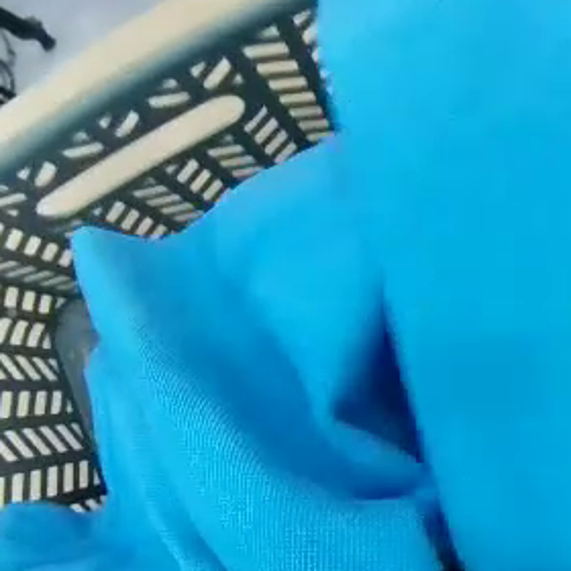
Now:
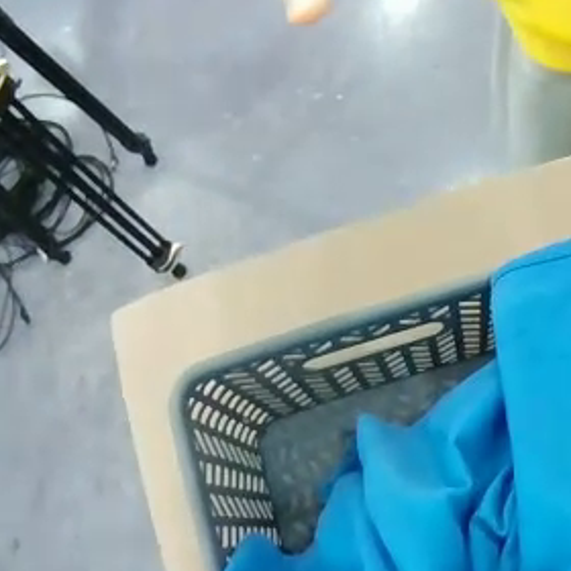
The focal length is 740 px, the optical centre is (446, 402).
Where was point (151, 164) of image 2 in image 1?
[49, 47]
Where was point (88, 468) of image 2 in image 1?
hidden
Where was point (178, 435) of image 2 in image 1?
out of view
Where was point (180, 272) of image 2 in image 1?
hidden
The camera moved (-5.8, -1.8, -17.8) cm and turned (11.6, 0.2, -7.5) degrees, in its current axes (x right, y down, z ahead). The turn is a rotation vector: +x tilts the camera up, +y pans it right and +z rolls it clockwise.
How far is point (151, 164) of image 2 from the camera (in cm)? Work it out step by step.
Same point in image 1: (49, 47)
Lens distortion: too large to triangulate
Estimated depth ≈ 151.8 cm
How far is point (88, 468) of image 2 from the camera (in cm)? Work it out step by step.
Same point in image 1: hidden, so can't triangulate
Estimated depth ≈ 141.5 cm
